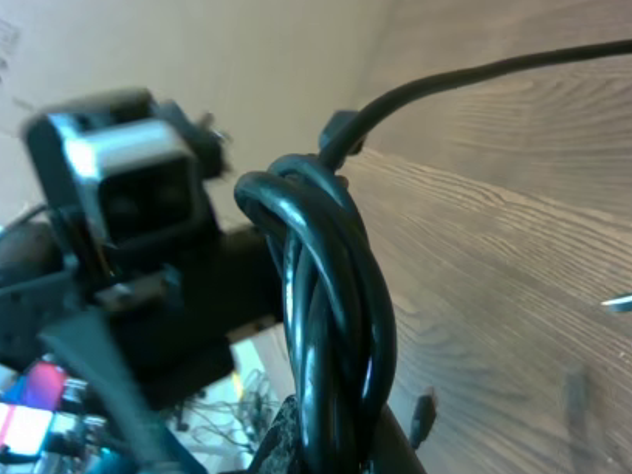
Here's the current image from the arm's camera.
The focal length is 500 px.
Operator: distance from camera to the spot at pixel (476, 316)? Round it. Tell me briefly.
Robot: The spot at pixel (476, 316) sits about 48 centimeters away.
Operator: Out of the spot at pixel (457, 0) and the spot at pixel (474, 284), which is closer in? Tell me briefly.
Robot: Closer: the spot at pixel (474, 284)
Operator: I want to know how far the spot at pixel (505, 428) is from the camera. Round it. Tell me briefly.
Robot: 41 centimeters.
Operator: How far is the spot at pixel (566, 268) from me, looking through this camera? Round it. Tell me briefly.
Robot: It's 41 centimeters away.
